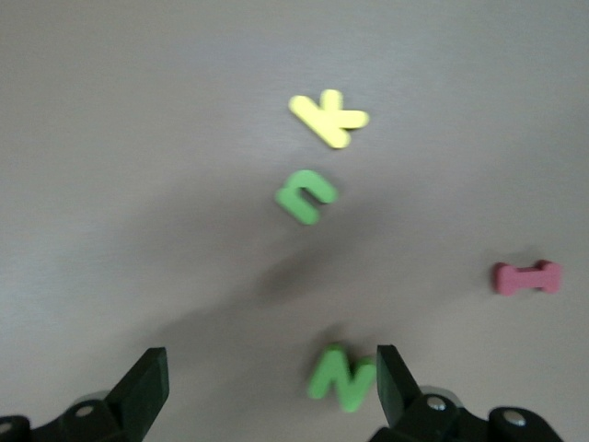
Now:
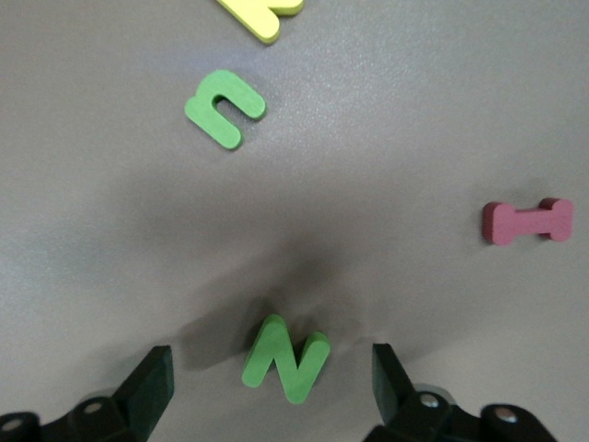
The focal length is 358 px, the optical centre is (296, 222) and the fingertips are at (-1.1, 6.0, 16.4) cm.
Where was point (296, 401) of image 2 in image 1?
[350, 409]
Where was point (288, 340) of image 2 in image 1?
[344, 363]
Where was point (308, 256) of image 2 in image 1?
[361, 301]
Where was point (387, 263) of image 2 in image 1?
[419, 306]
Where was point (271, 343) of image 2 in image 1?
[329, 364]
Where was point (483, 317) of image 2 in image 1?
[492, 348]
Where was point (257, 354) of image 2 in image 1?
[318, 373]
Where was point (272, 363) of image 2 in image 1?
[331, 380]
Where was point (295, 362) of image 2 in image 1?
[349, 380]
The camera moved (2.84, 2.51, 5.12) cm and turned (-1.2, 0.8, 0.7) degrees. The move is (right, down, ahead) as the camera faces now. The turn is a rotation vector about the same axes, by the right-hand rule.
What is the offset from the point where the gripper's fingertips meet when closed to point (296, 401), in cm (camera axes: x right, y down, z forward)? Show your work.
Match in image 1: (350, 409)
Lens distortion: small
Corrected for the turn = (350, 409) rotated by (1.2, -0.8, -0.7) degrees = (347, 399)
Disparity in x = 347 - 296 = 51 px
Pixels from centre = 347 - 296 = 51 px
Depth = (focal length * move right - pixels from centre * move ahead) / disparity = (358 * 2.84 - 51 * 5.12) / 51 = (1016.72 - 261.12) / 51 = 755.6 / 51 = 14.8 cm
Right of the camera = (x - centre x) * depth / focal length = (296 - 296) * 14.8 / 358 = 0.0 cm
Down from the camera = (y - centre y) * depth / focal length = (401 - 222) * 14.8 / 358 = 7.4 cm
Offset = (right, down, depth) - fingertips = (0.0, 7.4, 14.8) - (-1.1, 6.0, 16.4) = (1.1, 1.4, -1.6) cm
Between the fingers? maybe
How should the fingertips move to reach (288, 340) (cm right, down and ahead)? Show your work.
Match in image 1: (344, 363)
Lens distortion: small
Corrected for the turn = (344, 363) rotated by (1.2, -0.8, -0.7) degrees = (340, 354)
Disparity in x = 340 - 288 = 52 px
Pixels from centre = 340 - 296 = 44 px
Depth = (focal length * move right - pixels from centre * move ahead) / disparity = (358 * 2.84 - 44 * 5.12) / 52 = (1016.72 - 225.28) / 52 = 791.44 / 52 = 15.2 cm
Right of the camera = (x - centre x) * depth / focal length = (288 - 296) * 15.2 / 358 = -0.3 cm
Down from the camera = (y - centre y) * depth / focal length = (340 - 222) * 15.2 / 358 = 5.0 cm
Offset = (right, down, depth) - fingertips = (-0.3, 5.0, 15.2) - (-1.1, 6.0, 16.4) = (0.8, -1.0, -1.2) cm
Between the fingers? maybe
